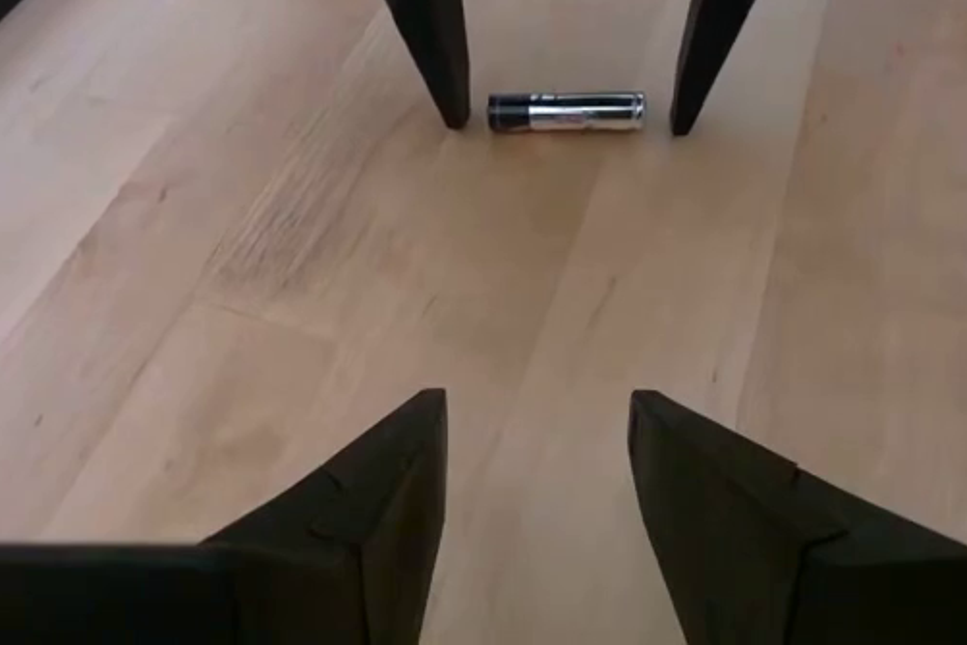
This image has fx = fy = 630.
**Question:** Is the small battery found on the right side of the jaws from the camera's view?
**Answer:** Yep.

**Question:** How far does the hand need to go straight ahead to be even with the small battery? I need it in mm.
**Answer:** About 82 millimeters.

